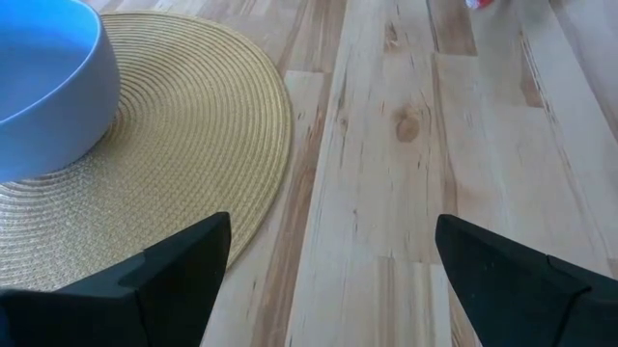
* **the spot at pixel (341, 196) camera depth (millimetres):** 217
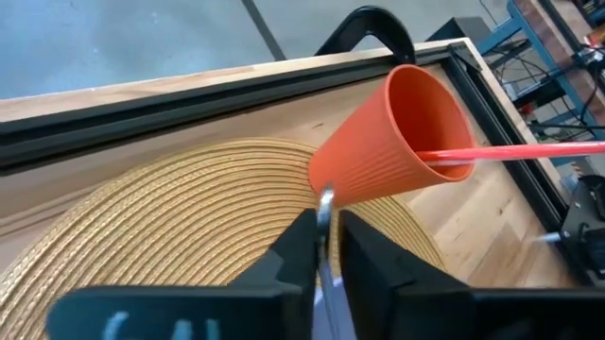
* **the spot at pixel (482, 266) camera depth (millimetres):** 340
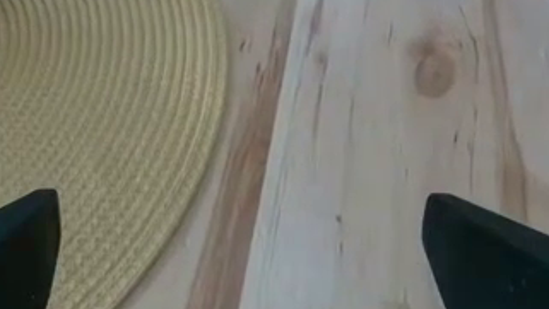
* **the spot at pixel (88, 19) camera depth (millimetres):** 266
